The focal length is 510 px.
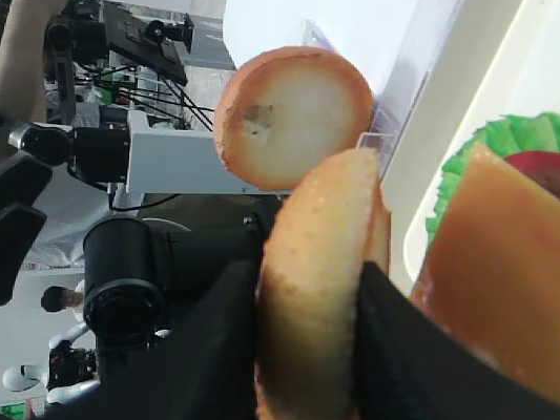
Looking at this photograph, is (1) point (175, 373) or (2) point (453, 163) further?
(2) point (453, 163)

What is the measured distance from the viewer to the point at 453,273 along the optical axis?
171 mm

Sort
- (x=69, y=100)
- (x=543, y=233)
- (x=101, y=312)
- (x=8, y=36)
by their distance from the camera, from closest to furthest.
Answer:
(x=543, y=233)
(x=101, y=312)
(x=8, y=36)
(x=69, y=100)

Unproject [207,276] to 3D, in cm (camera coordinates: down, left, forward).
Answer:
(5.9, 6.4, 46.2)

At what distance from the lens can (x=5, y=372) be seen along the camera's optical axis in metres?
3.474

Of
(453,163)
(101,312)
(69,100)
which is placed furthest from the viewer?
(69,100)

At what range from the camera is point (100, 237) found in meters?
0.467

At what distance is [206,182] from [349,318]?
900 mm

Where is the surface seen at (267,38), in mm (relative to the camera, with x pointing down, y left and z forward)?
(-172, 13, 509)

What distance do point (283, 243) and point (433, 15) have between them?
20.9cm

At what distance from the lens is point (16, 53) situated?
1.299 metres

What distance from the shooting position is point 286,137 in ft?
0.984

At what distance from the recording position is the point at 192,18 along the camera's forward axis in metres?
1.148

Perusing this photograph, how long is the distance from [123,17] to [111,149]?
0.415 meters

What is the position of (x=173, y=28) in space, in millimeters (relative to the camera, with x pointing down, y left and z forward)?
(-409, 239, 1158)

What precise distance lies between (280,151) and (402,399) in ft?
0.795

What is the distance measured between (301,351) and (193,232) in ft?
1.318

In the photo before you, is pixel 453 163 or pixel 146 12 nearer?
pixel 453 163

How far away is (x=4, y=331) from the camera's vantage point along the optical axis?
3.445 meters

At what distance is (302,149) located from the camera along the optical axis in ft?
1.009

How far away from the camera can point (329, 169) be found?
121 millimetres

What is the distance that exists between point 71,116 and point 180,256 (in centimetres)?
118.4

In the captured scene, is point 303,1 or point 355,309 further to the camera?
point 303,1
